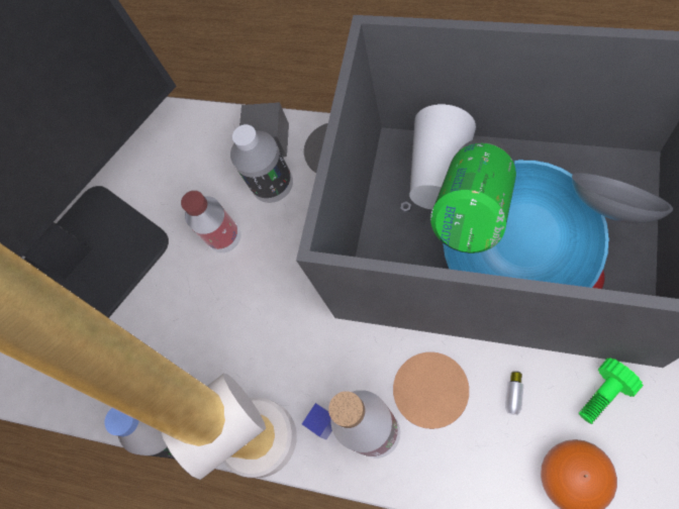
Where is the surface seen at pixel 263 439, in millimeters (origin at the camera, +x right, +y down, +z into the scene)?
(-85, 207, 698)

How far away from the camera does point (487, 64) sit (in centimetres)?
72.4

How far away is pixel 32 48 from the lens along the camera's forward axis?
25.63 inches

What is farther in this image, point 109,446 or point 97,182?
point 109,446

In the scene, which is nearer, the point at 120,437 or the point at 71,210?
the point at 120,437

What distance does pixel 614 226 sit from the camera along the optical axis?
793mm

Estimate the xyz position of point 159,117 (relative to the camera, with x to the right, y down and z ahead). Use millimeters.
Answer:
(-280, -213, 979)

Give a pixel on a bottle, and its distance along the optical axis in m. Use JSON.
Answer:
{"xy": [261, 164], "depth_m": 0.804}

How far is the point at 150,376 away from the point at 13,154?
1.211 ft

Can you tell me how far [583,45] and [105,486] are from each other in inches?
60.36

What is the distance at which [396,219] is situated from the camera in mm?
847

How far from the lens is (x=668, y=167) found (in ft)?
2.527

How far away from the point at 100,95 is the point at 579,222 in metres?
0.580

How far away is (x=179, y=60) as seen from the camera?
2091mm

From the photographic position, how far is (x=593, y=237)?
686 millimetres

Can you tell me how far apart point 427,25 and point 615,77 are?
222mm

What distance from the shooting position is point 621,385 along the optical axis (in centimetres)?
69.8

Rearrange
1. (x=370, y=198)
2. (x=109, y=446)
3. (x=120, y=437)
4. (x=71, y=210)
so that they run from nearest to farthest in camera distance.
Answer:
(x=120, y=437)
(x=370, y=198)
(x=71, y=210)
(x=109, y=446)

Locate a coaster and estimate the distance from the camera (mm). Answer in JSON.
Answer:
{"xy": [430, 390], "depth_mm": 758}

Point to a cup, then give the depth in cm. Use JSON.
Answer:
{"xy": [437, 148], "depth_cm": 70.3}
